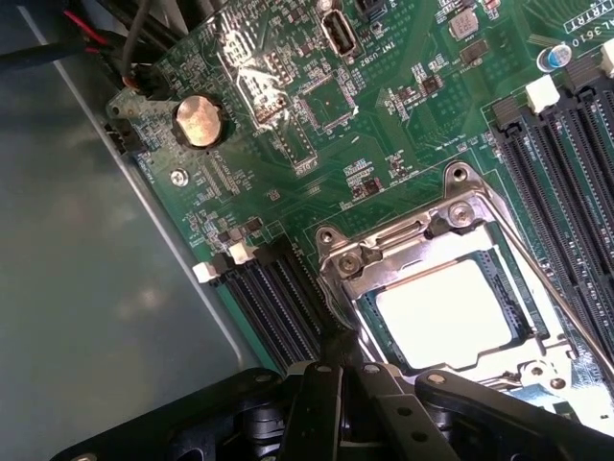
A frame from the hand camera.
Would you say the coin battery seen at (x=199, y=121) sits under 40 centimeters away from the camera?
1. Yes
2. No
1. Yes
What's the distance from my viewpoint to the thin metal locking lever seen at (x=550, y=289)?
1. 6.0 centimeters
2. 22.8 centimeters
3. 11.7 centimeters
3. 11.7 centimeters
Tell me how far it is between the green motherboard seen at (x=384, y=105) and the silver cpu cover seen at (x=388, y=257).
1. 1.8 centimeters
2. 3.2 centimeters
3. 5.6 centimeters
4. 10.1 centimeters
3. 5.6 centimeters
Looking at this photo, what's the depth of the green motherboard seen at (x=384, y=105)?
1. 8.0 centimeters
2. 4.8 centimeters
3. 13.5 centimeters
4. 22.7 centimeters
3. 13.5 centimeters
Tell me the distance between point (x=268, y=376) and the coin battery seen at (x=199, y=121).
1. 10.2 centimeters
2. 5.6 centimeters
1. 10.2 centimeters
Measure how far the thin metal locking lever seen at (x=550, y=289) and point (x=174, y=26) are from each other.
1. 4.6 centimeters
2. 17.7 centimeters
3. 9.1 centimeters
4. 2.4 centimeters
2. 17.7 centimeters
